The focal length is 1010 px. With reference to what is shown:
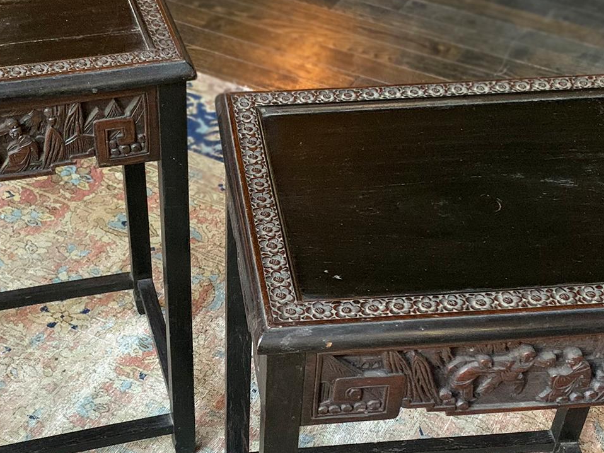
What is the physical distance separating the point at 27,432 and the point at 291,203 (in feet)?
3.08

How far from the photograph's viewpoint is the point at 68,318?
219 centimetres

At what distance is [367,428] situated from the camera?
6.57 feet

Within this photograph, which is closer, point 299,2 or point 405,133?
point 405,133

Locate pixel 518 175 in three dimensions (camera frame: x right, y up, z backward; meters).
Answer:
(0.28, 0.07, -1.35)

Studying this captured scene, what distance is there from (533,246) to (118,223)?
1415 mm

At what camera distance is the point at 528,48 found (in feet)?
10.8

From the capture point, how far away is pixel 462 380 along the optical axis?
46.7 inches

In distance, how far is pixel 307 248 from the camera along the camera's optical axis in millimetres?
1209

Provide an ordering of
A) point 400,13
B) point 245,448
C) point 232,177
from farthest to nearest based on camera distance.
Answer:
point 400,13 → point 245,448 → point 232,177

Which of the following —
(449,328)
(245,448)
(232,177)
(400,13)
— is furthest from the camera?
(400,13)

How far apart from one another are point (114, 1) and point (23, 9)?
0.14 meters

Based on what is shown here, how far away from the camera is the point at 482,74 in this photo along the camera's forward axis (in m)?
3.16

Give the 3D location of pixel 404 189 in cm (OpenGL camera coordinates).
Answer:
(13, 5, -131)

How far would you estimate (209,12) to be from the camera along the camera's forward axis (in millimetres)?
3372

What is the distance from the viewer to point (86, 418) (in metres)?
1.97

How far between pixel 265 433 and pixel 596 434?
1046mm

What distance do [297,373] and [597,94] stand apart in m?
0.67

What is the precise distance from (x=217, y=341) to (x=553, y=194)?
3.37 ft

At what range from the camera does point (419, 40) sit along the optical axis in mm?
3300

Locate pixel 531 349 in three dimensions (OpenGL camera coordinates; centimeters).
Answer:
(27, -14, -118)

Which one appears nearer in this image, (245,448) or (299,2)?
(245,448)
